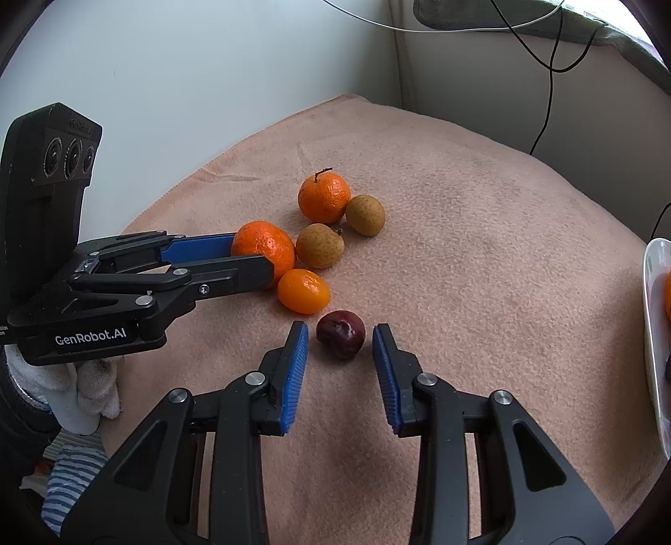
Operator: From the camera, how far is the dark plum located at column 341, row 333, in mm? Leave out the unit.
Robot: 114
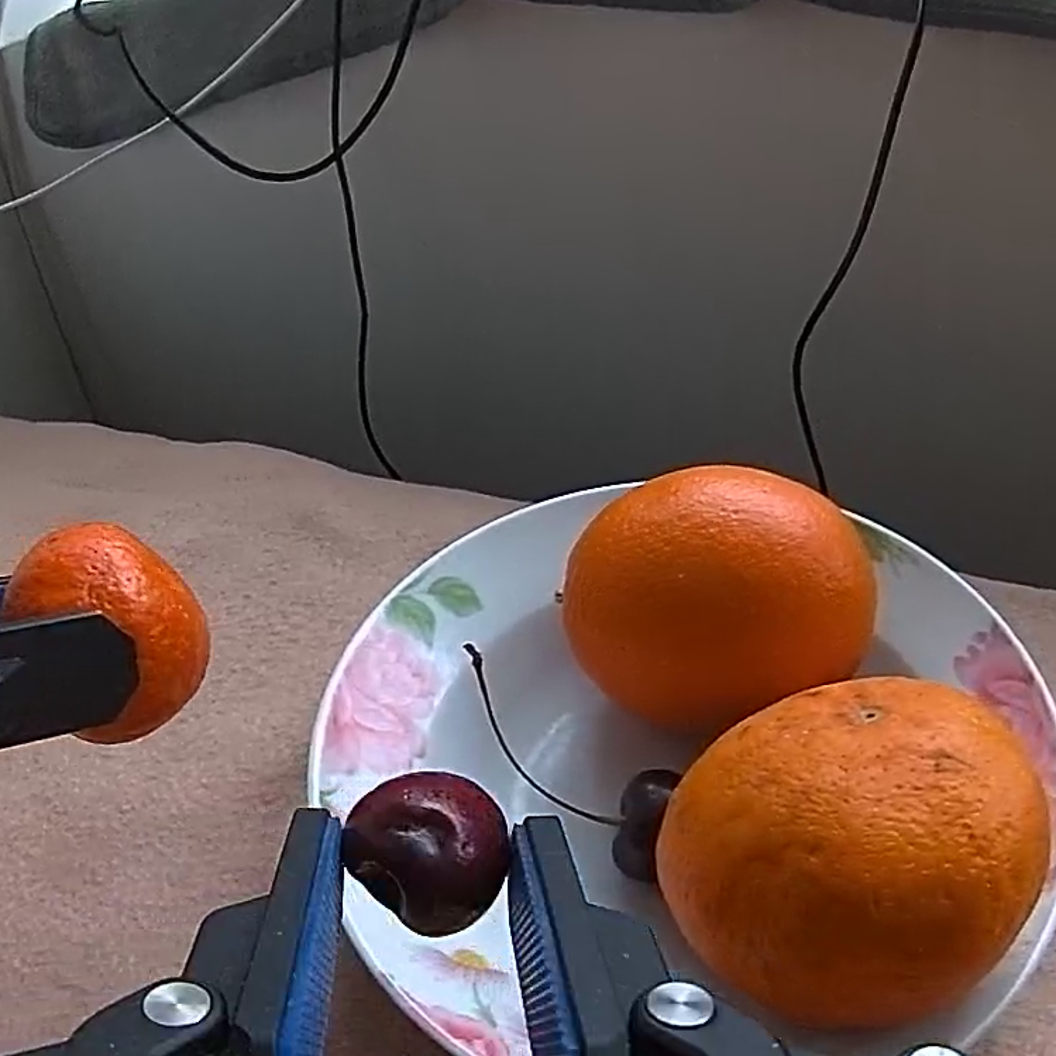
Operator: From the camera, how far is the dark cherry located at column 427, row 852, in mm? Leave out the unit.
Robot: 113
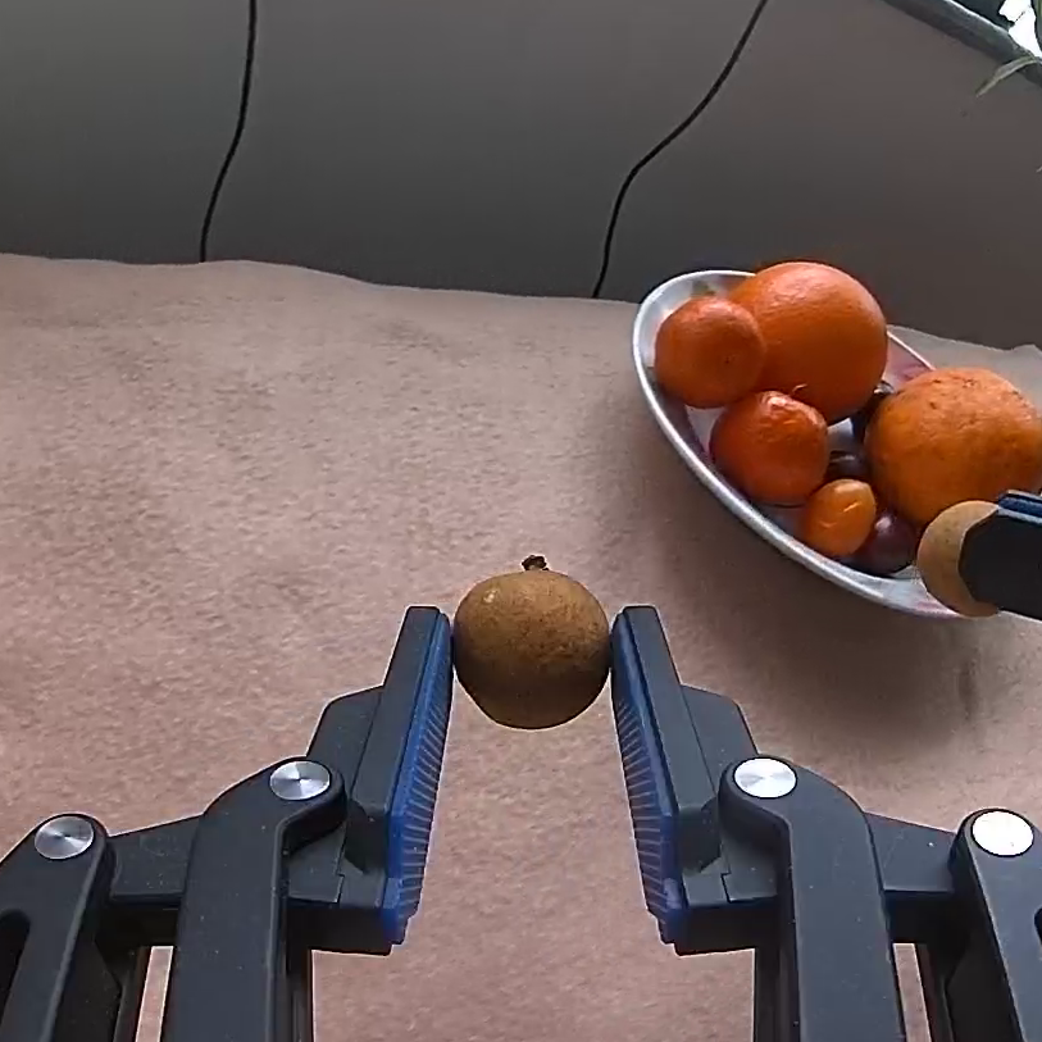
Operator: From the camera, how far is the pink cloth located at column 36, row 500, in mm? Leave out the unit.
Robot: 181
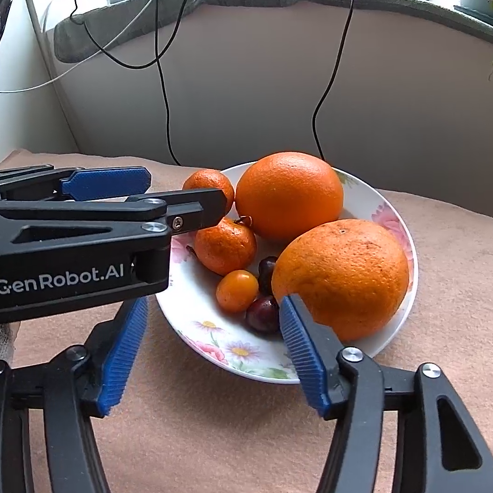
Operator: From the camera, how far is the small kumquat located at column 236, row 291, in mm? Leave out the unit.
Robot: 164
